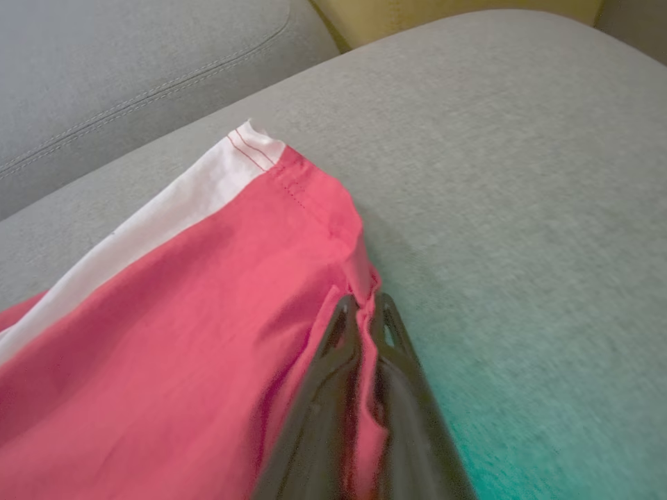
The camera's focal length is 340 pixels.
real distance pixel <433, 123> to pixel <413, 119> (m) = 0.013
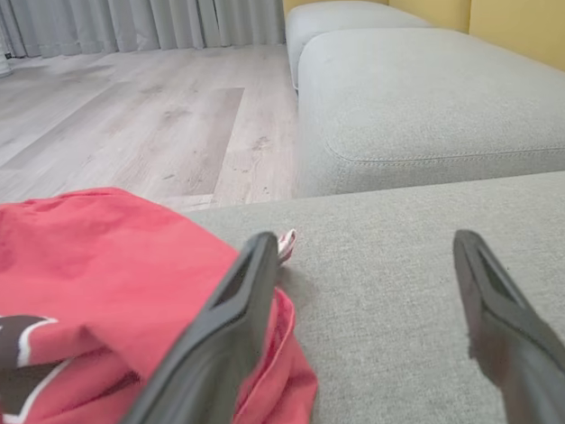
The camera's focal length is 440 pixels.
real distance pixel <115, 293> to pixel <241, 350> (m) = 0.162
